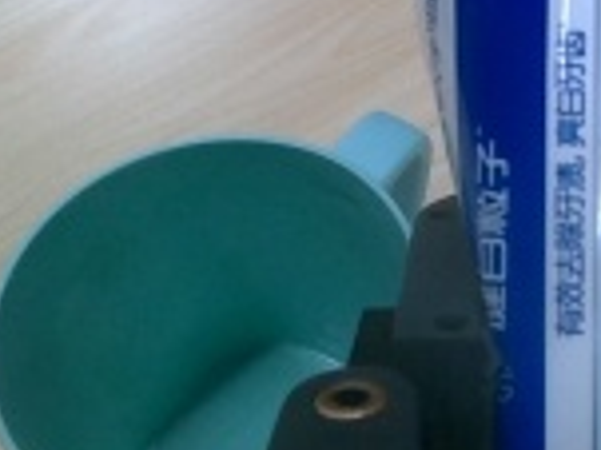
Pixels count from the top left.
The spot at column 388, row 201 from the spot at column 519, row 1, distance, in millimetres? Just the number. 117
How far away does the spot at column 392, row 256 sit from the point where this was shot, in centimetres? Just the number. 19.8
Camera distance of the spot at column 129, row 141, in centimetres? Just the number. 32.9
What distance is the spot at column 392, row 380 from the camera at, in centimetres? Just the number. 7.4
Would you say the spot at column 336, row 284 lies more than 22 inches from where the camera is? No.
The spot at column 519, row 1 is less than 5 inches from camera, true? Yes.
